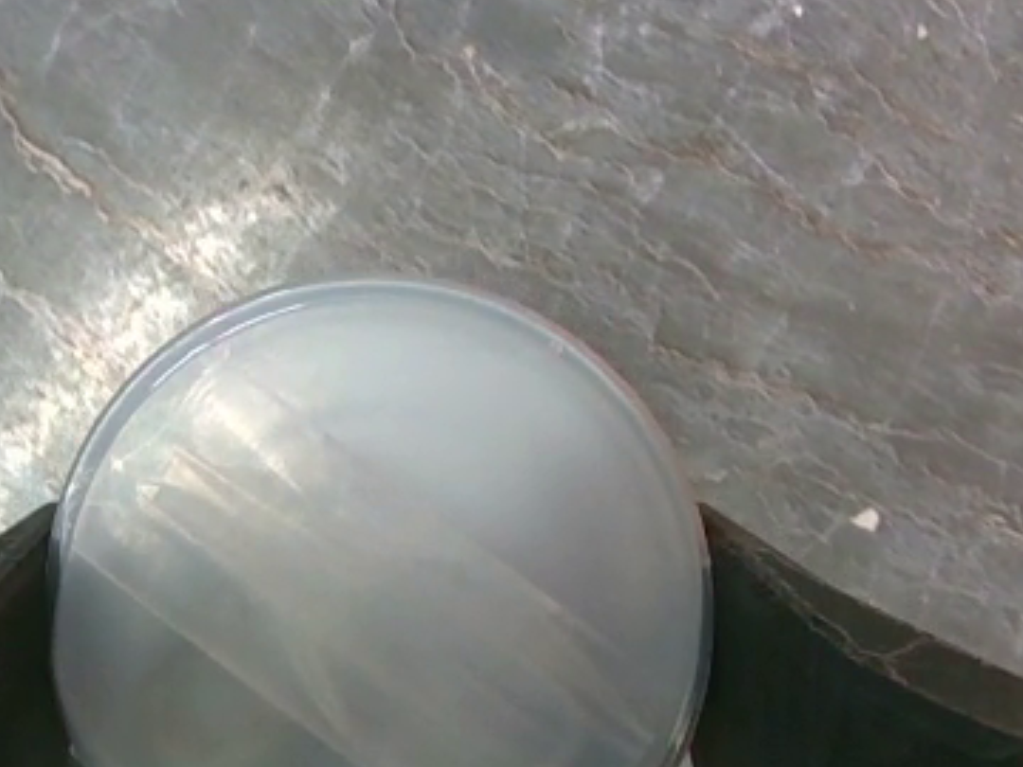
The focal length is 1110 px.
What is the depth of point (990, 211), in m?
0.20
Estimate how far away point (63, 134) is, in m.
0.21
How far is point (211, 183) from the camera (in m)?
0.21
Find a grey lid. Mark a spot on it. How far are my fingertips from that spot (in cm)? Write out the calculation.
Where the fingertips would meet: pixel (378, 543), depth ≈ 14.9 cm
Grey lid: pixel (382, 563), depth ≈ 12.3 cm
Ahead = object depth − fingertip depth = 12.3 − 14.9 = -2.6 cm
Right of the fingertips ≈ 0.1 cm
Down from the fingertips ≈ -0.1 cm
Straight-line distance = √(ahead² + right² + down²) = √((-2.6)² + 0.1² + (-0.1)²) = 2.6 cm
